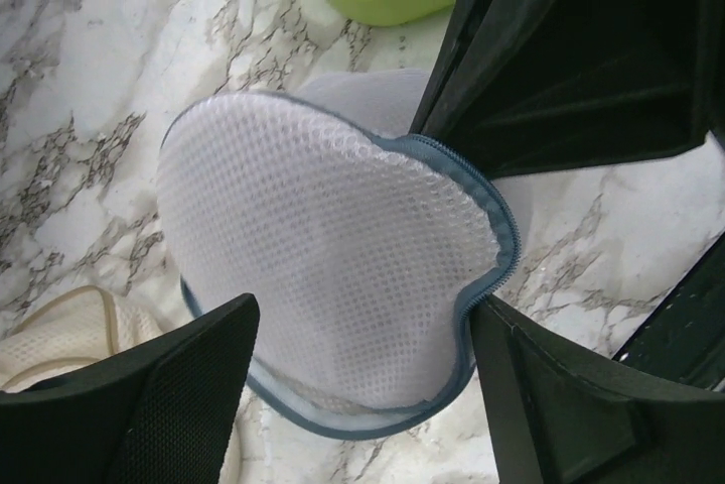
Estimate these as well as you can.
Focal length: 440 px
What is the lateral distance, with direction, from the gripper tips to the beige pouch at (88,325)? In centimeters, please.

19.5 left

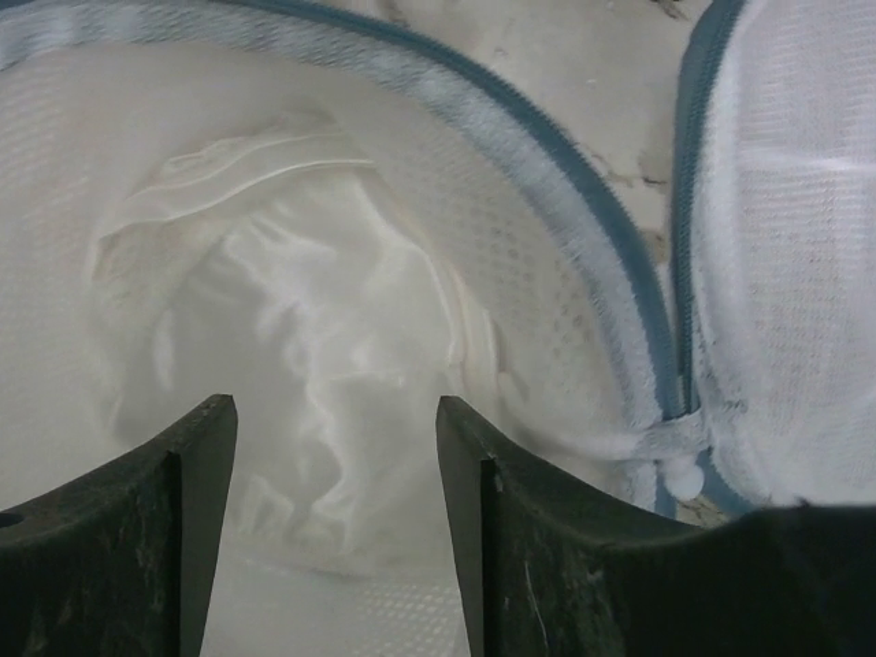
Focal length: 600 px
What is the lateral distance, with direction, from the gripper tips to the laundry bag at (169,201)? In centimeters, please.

5.6 left

